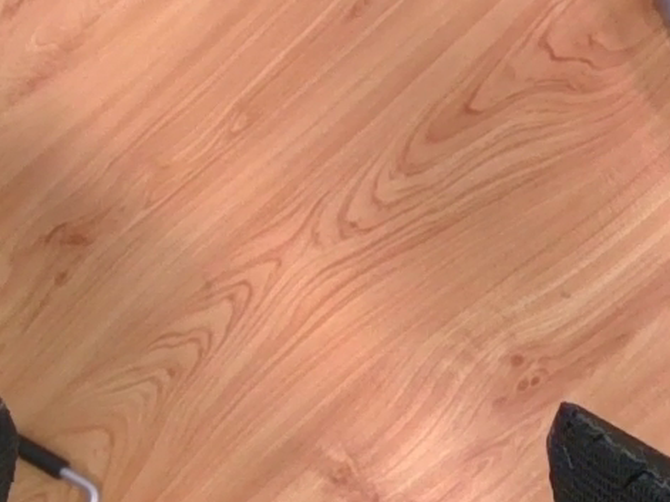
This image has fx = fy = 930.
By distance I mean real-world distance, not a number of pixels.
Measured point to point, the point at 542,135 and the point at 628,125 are 3 cm apart.
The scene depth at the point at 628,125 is 39 cm.
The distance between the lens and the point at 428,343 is 41 cm.
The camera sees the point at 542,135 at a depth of 40 cm.
